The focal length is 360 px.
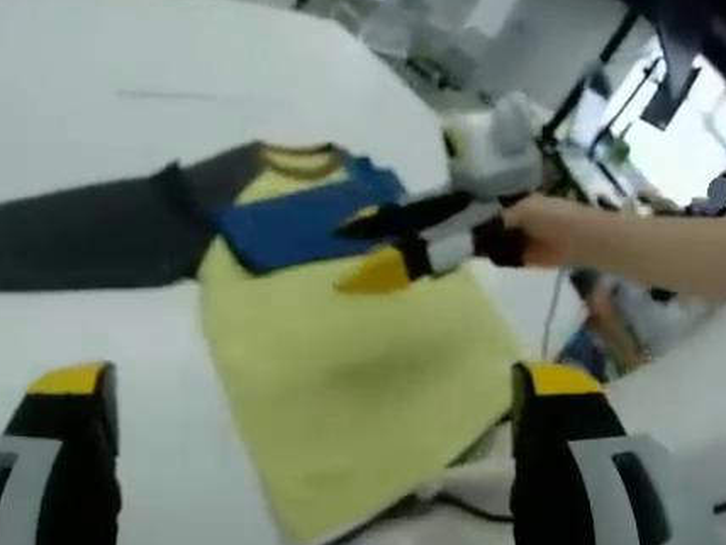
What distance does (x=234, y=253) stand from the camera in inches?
13.14

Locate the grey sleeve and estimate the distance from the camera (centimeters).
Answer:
(44,250), 22.5 centimeters

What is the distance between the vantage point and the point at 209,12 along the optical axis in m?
0.661

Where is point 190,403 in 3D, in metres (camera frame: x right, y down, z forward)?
(-0.126, 0.105, 0.241)

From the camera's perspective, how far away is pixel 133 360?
9.14 inches

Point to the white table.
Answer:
(11, 72)

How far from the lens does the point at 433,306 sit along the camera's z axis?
436mm

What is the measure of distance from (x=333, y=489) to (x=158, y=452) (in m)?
0.138

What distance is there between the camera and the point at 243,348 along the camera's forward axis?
0.949ft

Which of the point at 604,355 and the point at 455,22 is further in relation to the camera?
the point at 455,22

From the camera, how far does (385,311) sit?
0.394 metres

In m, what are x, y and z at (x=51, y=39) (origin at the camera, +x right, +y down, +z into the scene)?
(-0.538, -0.387, 0.347)

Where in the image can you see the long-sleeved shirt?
[333,326]

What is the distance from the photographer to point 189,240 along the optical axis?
317 mm

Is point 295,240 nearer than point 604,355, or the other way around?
point 295,240

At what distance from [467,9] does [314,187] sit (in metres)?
4.129

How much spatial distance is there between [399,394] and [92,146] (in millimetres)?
430

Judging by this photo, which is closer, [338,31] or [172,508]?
[172,508]

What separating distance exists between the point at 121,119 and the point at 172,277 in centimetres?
24.5

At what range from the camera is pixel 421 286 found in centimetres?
44.7
